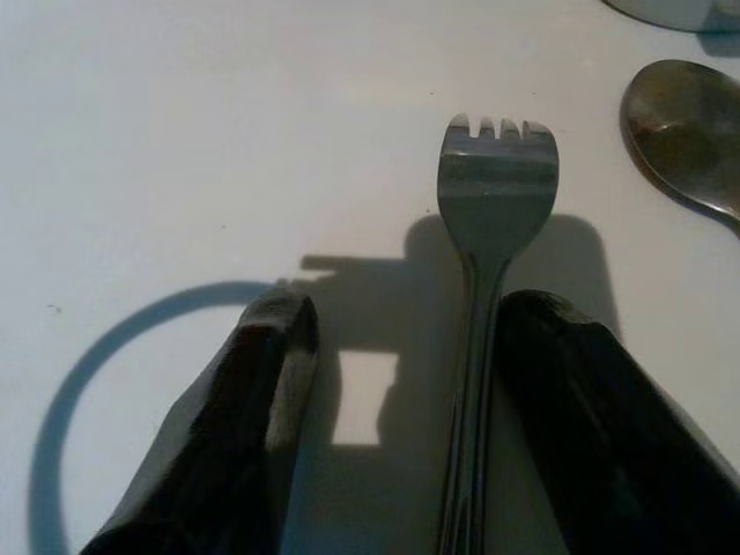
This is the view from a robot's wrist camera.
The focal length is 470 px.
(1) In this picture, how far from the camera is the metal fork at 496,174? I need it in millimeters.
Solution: Around 116 mm.
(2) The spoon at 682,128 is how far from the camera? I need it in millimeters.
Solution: I'd say 135 mm.
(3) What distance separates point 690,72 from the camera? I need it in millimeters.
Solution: About 145 mm.
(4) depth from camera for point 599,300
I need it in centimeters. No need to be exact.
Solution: 11 cm or so.
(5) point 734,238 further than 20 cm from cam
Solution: no
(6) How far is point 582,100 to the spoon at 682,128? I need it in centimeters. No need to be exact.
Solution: Somewhere around 3 cm.
